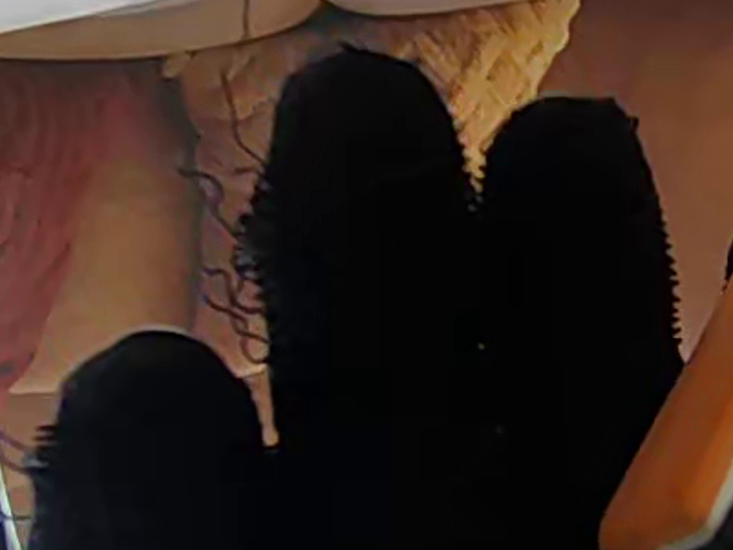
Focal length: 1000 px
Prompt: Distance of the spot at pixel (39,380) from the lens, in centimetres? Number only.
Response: 60.9

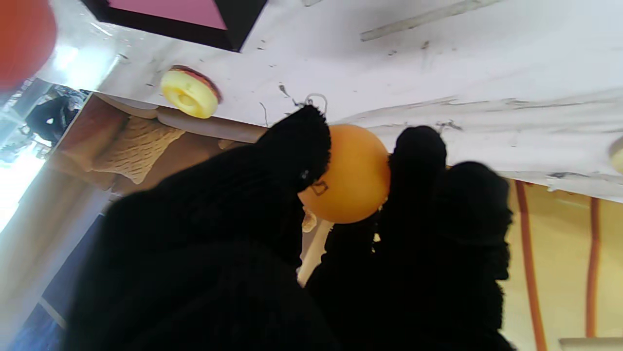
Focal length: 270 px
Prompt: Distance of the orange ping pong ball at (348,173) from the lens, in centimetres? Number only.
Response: 10.9

